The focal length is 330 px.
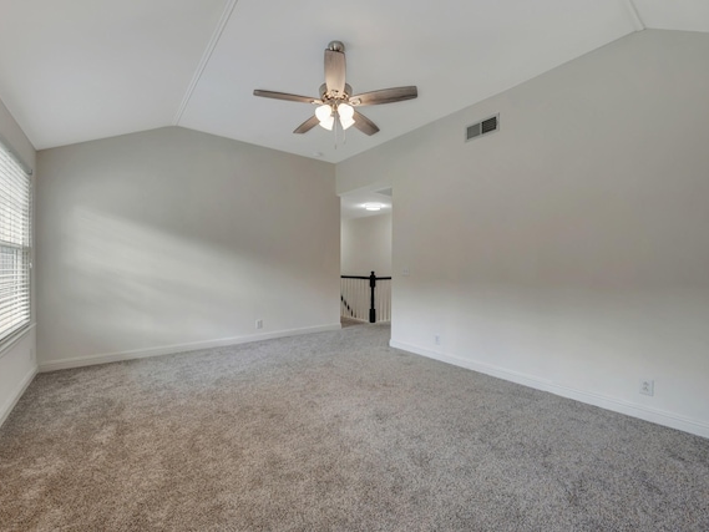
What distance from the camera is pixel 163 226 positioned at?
4.27m

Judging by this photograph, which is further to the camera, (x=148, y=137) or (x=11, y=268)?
(x=148, y=137)

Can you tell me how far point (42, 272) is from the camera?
3541 mm

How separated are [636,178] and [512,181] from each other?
0.97m

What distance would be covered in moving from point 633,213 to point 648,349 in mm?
1054

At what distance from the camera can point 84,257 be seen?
12.4 ft

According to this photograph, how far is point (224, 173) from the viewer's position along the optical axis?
4750 millimetres

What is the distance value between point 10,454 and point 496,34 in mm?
4547

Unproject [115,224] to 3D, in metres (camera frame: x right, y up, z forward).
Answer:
(-2.98, 0.51, 3.95)

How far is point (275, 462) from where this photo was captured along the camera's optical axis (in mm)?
1999

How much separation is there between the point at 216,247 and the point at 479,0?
4.02 meters

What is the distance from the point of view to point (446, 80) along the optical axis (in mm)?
3243

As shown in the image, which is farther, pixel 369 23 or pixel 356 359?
pixel 356 359

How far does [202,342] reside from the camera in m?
4.55

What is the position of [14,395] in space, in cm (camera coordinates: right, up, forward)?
(-295, -112, 271)

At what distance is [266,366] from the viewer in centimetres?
383

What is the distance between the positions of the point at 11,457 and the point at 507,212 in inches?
174

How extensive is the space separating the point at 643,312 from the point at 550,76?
7.20 feet

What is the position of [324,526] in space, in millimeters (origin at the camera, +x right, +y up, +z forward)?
(-142, -1211, 1524)

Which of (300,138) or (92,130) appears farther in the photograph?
(300,138)

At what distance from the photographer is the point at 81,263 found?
3.75 m

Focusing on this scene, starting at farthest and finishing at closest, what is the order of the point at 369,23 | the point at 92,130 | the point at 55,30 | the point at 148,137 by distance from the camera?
1. the point at 148,137
2. the point at 92,130
3. the point at 369,23
4. the point at 55,30

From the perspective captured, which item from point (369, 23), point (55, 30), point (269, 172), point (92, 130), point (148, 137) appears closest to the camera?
point (55, 30)
